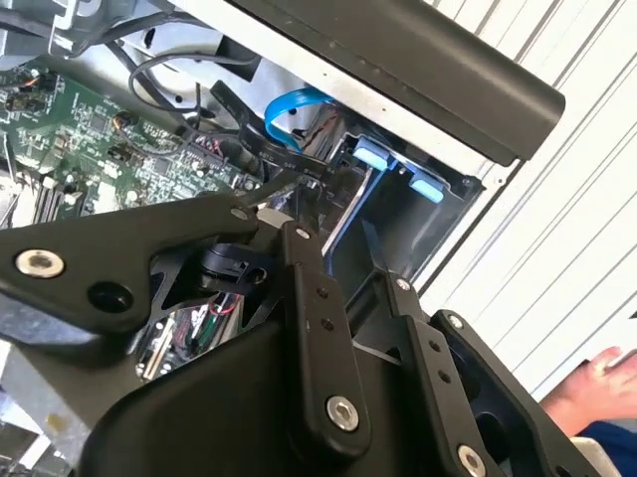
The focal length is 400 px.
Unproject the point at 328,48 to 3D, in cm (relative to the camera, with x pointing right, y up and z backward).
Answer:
(0.5, 7.5, -15.6)

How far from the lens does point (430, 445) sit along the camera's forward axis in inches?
2.75

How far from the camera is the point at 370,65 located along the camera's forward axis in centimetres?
15.7

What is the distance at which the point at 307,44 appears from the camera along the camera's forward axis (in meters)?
0.15

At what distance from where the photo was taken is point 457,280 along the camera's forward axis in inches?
15.24

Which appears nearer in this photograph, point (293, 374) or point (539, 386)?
point (293, 374)

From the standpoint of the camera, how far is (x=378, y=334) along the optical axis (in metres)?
0.11

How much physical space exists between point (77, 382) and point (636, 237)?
44.3 centimetres

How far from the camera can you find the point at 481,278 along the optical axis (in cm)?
38.4

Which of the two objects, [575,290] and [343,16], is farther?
[575,290]

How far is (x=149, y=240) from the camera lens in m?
0.09

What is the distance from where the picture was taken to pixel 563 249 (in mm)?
366

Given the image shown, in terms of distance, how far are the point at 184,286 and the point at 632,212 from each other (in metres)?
0.40

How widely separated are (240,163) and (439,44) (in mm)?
214

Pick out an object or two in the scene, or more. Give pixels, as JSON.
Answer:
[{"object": "thin blue wire", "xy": [280, 104]}]

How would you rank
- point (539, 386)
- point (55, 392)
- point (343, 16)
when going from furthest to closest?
point (539, 386), point (343, 16), point (55, 392)

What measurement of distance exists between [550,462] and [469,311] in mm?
340

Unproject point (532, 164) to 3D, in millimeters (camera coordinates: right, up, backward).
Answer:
(186, 62, -337)
